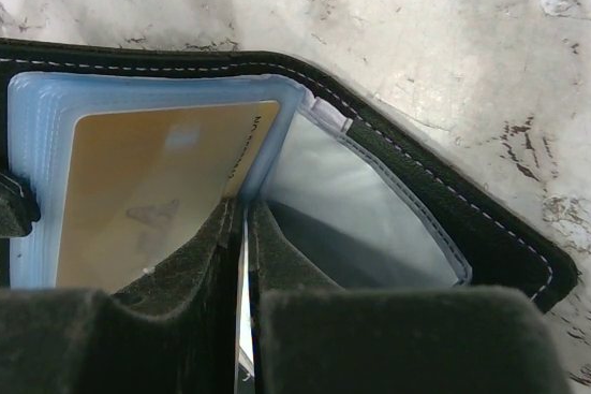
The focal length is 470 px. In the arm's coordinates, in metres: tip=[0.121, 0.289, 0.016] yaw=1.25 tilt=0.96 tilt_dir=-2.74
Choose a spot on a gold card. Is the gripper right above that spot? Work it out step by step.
Gold card: at (160, 161)
Where the gripper would land: (245, 210)
Offset right in the image ≈ 0.006 m (as if seen from straight overhead; perspective puts the point's pixel left of the landing spot)
Offset up in the image ≈ 0.023 m
Image right, in the arm's axes = (cos(yaw), sin(yaw)) = (cos(1.25), sin(1.25)) = (0.315, 0.949)
Image up, in the arm's axes = (-sin(yaw), cos(yaw)) = (-0.949, 0.315)
Move = offset right · image right + offset up · image up = 0.006 · (0.315, 0.949) + 0.023 · (-0.949, 0.315) = (-0.020, 0.013) m
Target = tip + move = (0.121, 0.289) + (-0.020, 0.013) = (0.101, 0.302) m
Distance to move = √((-0.020)² + 0.013²) = 0.024 m
Lined up (within 0.02 m)? 0.024 ≥ 0.02, so no
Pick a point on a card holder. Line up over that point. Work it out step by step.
Card holder: at (514, 258)
Where the gripper would land: (245, 210)
Offset right in the image ≈ 0.078 m
Offset up in the image ≈ 0.007 m (as if seen from straight overhead; perspective puts the point's pixel below the landing spot)
Image right, in the arm's axes = (cos(yaw), sin(yaw)) = (cos(1.25), sin(1.25)) = (0.315, 0.949)
Image up, in the arm's axes = (-sin(yaw), cos(yaw)) = (-0.949, 0.315)
Move = offset right · image right + offset up · image up = 0.078 · (0.315, 0.949) + 0.007 · (-0.949, 0.315) = (0.018, 0.076) m
Target = tip + move = (0.121, 0.289) + (0.018, 0.076) = (0.139, 0.365) m
Distance to move = √(0.018² + 0.076²) = 0.078 m
Already lined up (within 0.02 m)? 0.078 ≥ 0.02, so no
